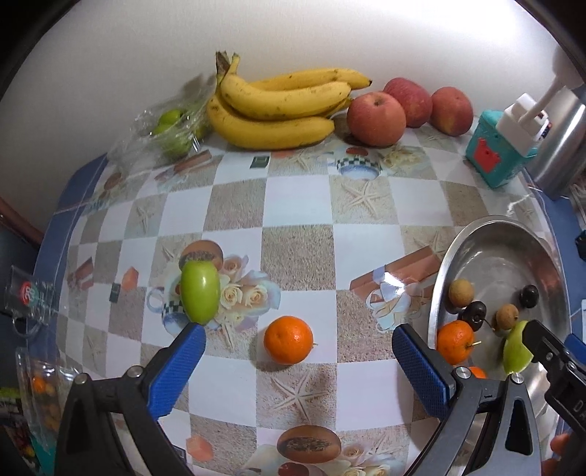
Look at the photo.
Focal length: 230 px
(1) When pixel columns are numbered from the left, which object has the smaller column index, the green fruit seen at (200, 278) or the small orange seen at (288, 336)?
(1) the small orange
(2) the green fruit
Solution: 2
(2) Which way, right or left in the image, would the green fruit seen at (200, 278) be shoved if the small orange seen at (288, 336) were pushed straight into it?
(1) left
(2) right
Solution: 1
